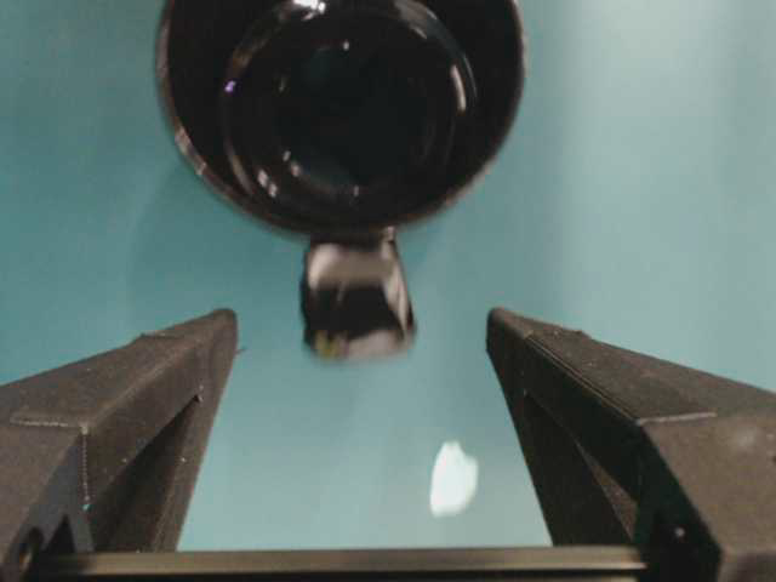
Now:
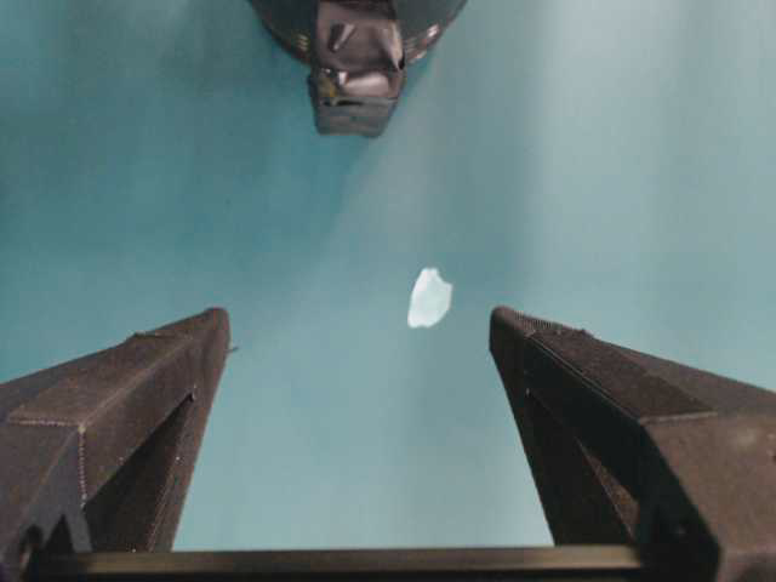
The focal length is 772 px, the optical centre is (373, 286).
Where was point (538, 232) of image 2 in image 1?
hidden
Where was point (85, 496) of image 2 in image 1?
on the gripper
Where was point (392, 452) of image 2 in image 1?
out of view
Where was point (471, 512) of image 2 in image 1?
out of view
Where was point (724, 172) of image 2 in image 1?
out of view
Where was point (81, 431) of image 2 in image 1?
on the gripper
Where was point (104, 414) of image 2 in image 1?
on the gripper
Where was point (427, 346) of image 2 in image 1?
[453, 524]
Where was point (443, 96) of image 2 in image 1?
[452, 243]
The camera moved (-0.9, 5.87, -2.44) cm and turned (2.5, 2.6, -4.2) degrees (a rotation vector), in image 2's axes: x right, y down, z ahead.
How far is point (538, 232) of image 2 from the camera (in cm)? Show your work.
Match in image 1: hidden, so can't triangulate
Estimated depth ≈ 24.2 cm
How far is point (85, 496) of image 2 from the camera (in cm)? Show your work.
Match in image 1: it moves with the camera, so can't triangulate
Estimated depth ≈ 9.3 cm
